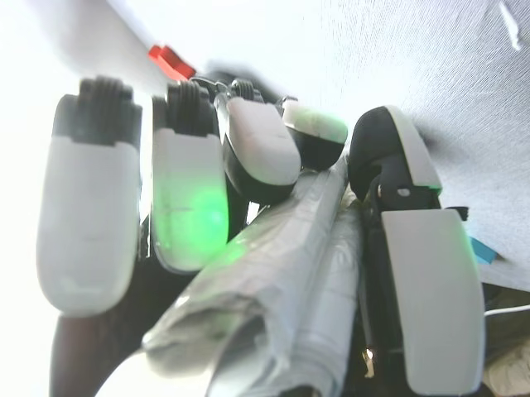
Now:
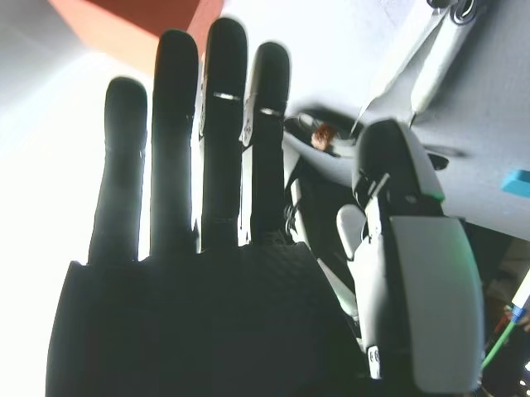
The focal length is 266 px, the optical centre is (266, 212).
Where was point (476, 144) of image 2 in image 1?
[449, 203]
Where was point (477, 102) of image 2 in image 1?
[501, 173]
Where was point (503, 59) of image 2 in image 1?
out of view
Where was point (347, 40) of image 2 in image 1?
out of view
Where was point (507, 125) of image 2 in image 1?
[511, 207]
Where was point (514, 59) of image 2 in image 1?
out of view
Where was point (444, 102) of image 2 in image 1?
[451, 154]
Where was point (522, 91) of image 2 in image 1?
out of view
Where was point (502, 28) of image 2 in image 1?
out of view
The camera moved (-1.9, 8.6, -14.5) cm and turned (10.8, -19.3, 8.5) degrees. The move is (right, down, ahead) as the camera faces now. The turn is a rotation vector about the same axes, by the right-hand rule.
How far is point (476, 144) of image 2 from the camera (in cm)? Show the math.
In image 1: (449, 203)
Lens distortion: too large to triangulate
Estimated depth: about 31.9 cm
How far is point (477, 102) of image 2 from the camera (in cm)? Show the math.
In image 1: (501, 173)
Lens distortion: too large to triangulate
Estimated depth: about 25.2 cm
